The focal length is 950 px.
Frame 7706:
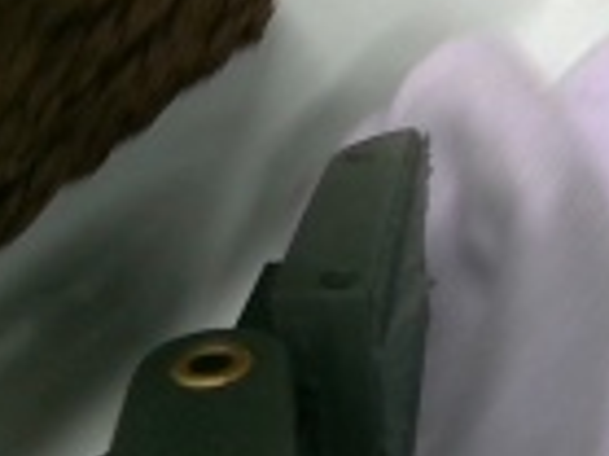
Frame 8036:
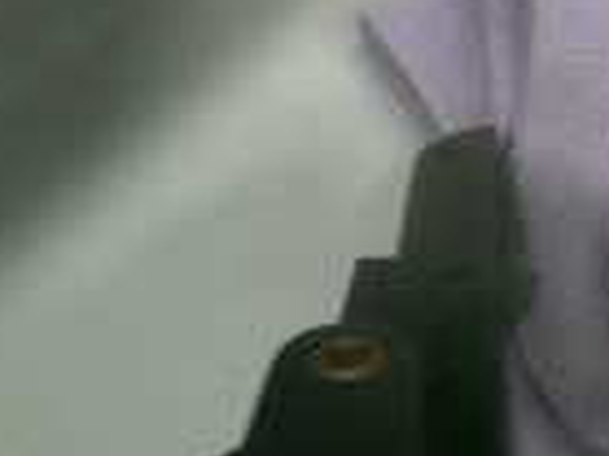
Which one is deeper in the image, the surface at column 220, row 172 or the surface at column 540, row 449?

surface at column 220, row 172

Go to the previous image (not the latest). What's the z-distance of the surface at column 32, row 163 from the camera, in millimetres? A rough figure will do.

141

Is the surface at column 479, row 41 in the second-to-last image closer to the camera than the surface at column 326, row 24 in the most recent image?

No.

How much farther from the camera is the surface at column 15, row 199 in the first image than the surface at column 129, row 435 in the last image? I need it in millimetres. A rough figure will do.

25

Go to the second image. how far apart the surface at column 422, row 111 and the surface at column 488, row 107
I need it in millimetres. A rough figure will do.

12

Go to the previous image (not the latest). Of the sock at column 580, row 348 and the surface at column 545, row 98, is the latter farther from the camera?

Yes.

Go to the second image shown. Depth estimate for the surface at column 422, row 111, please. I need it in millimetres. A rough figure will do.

125

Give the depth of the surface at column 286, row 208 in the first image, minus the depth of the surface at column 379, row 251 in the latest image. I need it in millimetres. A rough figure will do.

31

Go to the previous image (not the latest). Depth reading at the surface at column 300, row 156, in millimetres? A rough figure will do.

157

